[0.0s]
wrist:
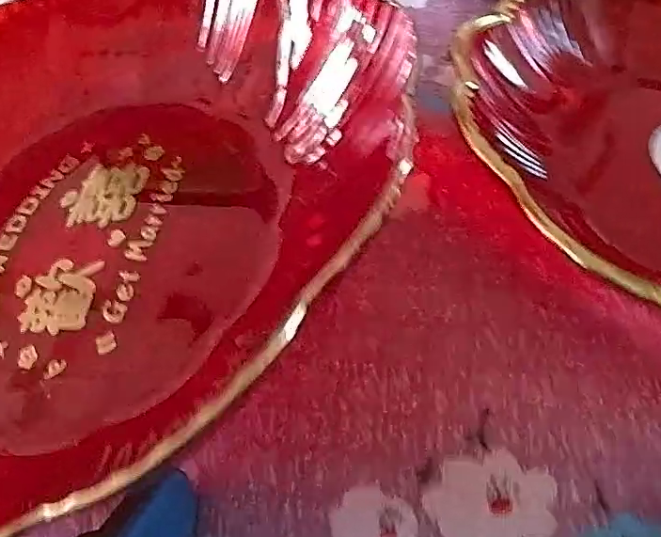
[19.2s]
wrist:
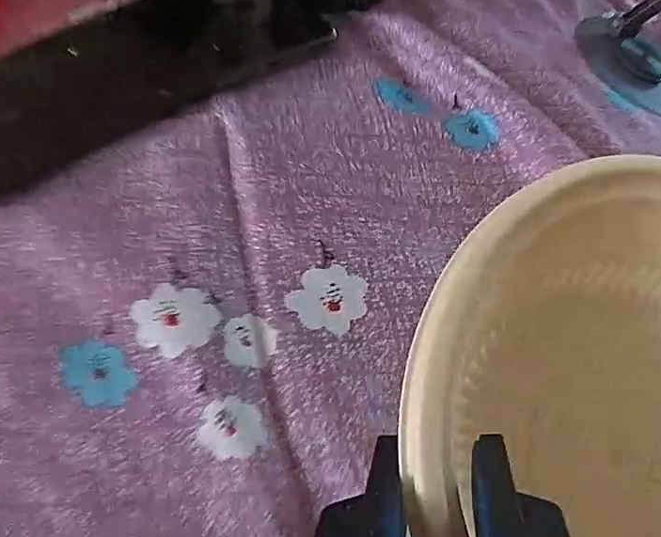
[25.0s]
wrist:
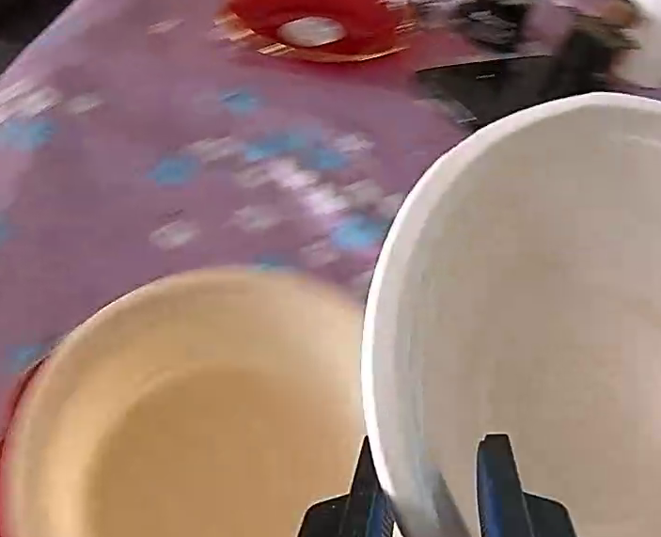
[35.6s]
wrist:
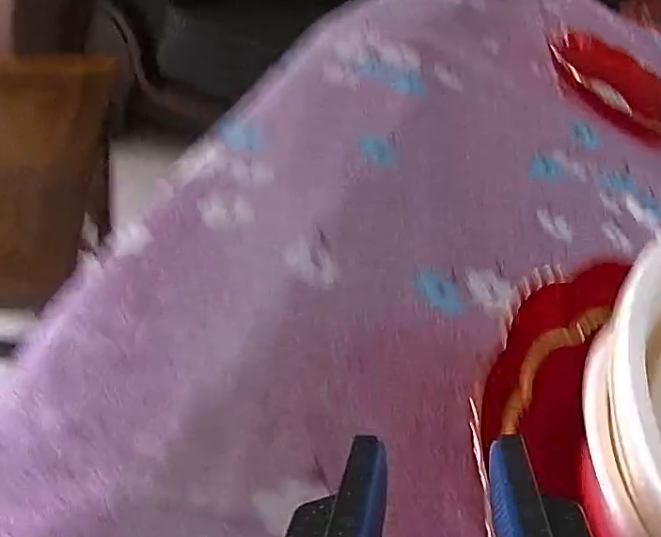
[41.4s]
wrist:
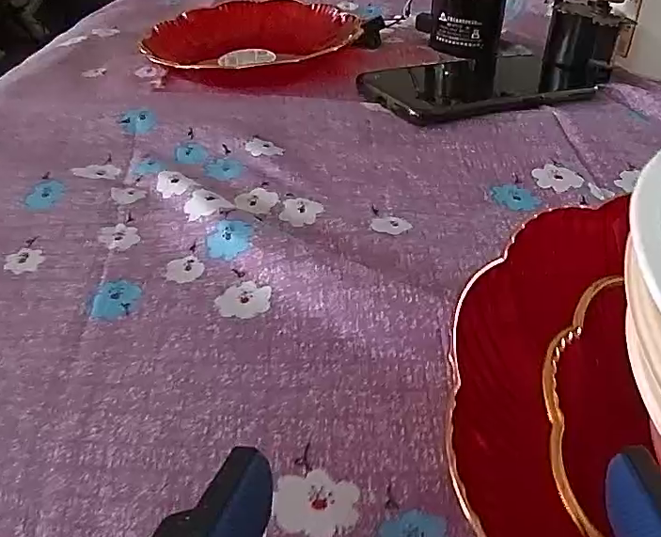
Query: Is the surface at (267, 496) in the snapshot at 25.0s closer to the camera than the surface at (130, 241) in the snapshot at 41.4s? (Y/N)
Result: Y.
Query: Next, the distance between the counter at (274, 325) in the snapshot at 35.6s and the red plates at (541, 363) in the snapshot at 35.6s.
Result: Around 0.103 m.
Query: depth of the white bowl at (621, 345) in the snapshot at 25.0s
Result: Around 0.150 m.
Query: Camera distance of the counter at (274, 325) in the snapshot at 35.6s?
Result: Around 0.228 m.
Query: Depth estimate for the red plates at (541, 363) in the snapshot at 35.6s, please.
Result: Around 0.196 m.
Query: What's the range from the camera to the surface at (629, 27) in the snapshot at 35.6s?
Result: Around 0.716 m.
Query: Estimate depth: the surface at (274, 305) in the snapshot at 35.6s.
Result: Around 0.235 m.
